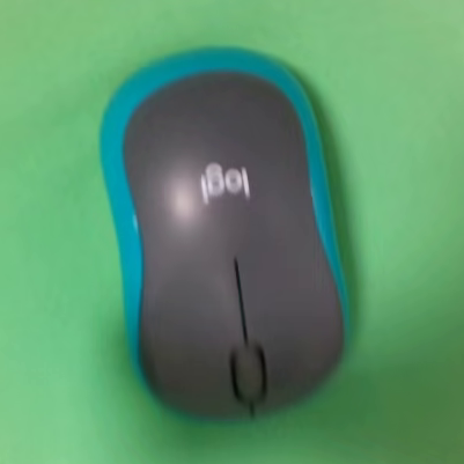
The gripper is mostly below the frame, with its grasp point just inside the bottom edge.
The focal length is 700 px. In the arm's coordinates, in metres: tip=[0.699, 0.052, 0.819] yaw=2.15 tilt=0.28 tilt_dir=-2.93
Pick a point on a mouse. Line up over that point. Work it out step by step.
Mouse: pixel (235, 248)
Going straight down, the gripper lands at: (162, 365)
Gap right in the image ≈ 0.017 m
Gap up in the image ≈ 0.031 m
Image right, in the arm's axes = (cos(yaw), sin(yaw)) = (cos(2.15), sin(2.15)) = (-0.547, 0.837)
Image up, in the arm's axes = (-sin(yaw), cos(yaw)) = (-0.837, -0.547)
Move = gap right × image right + gap up × image up = 0.017 × (-0.547, 0.837) + 0.031 × (-0.837, -0.547) = (-0.035, -0.003) m
Target = tip + move = (0.699, 0.052) + (-0.035, -0.003) = (0.664, 0.049) m
Length of the move = √((-0.035)² + (-0.003)²) = 0.035 m
Lined up before moving (within 0.02 m)? 0.035 ≥ 0.02, so no
